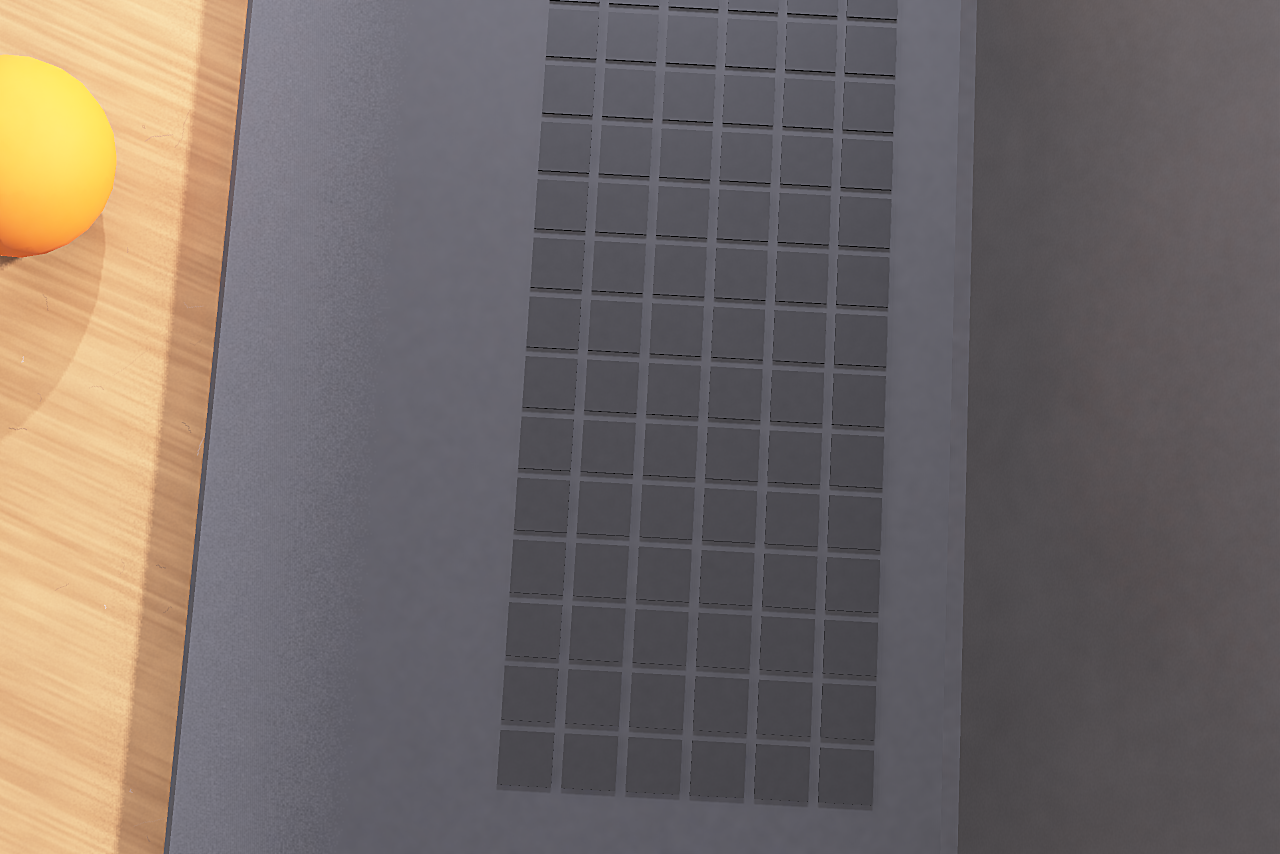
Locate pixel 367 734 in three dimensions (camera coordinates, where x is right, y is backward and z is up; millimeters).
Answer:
(-81, -600, -91)

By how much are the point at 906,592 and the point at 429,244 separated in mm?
182

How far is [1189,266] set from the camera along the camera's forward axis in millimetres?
530

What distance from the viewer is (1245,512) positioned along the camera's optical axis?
19.64 inches

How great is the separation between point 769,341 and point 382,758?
172 mm

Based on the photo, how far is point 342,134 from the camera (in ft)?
2.088

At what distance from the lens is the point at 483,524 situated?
2.009 ft

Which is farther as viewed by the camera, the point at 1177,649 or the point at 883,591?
the point at 883,591

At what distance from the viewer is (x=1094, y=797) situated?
0.535 metres

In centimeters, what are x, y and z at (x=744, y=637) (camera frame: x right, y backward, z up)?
(3.1, -60.6, -6.3)

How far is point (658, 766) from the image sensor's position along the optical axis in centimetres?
59.8

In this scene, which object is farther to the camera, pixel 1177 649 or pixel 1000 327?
pixel 1000 327

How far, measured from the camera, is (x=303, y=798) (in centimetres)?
59.6

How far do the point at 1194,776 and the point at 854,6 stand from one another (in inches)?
10.73

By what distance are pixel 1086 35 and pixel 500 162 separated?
0.183 meters

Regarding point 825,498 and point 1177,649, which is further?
point 825,498

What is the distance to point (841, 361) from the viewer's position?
0.623 meters

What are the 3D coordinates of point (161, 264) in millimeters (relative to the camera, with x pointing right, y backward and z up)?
(-151, -640, 51)

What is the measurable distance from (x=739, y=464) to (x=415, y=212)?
0.128m

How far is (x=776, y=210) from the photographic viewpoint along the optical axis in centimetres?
63.3

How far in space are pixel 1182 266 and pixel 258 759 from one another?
299mm
